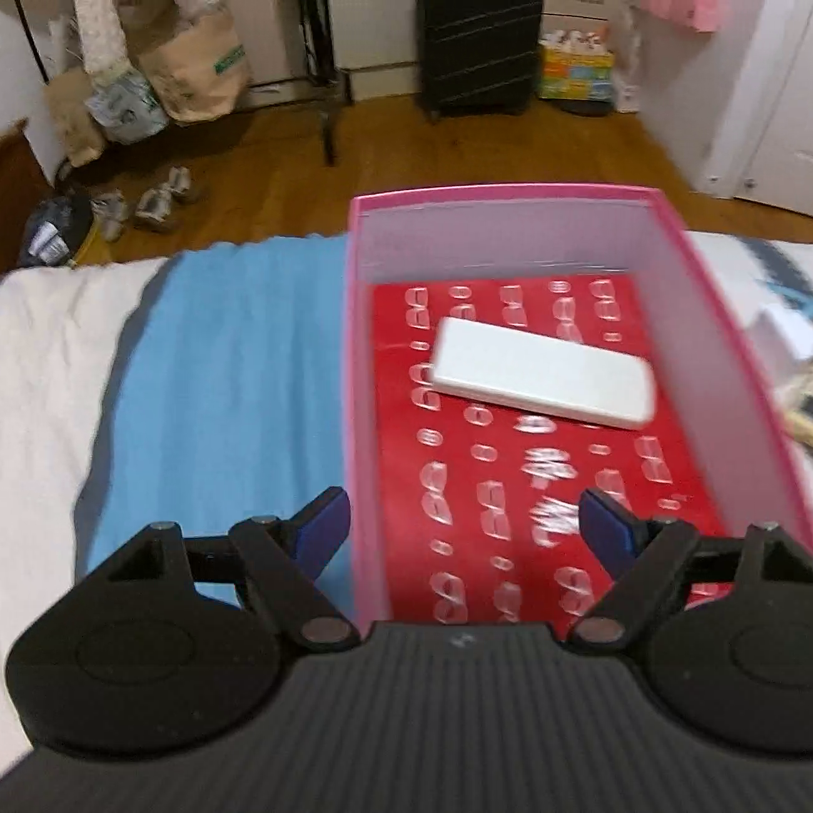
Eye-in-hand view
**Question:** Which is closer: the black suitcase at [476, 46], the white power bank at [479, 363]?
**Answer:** The white power bank.

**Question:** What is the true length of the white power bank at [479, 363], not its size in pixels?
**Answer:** About 148 millimeters.

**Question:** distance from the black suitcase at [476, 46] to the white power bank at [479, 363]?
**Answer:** About 1256 millimeters.

